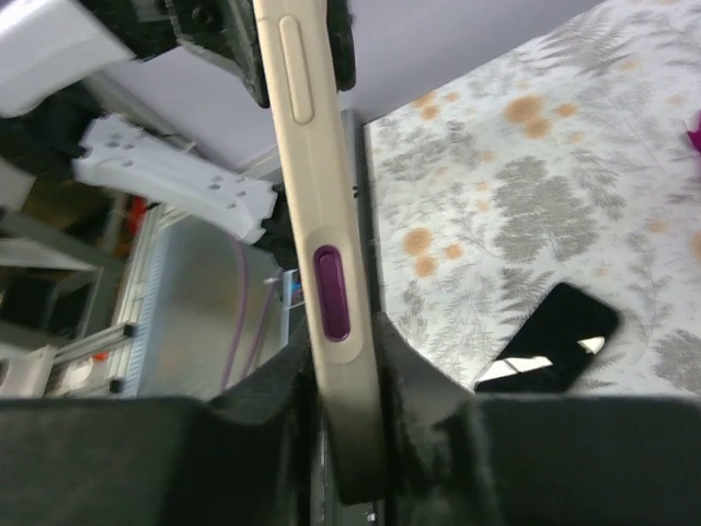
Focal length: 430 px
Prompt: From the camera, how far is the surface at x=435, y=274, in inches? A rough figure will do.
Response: approx. 20 in

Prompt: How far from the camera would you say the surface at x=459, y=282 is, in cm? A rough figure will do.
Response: approx. 50 cm

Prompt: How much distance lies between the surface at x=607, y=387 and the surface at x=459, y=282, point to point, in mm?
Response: approx. 182 mm

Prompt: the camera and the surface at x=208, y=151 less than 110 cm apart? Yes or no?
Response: yes

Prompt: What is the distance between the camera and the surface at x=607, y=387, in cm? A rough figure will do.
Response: approx. 38 cm

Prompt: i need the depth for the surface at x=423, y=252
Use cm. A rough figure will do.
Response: approx. 54 cm

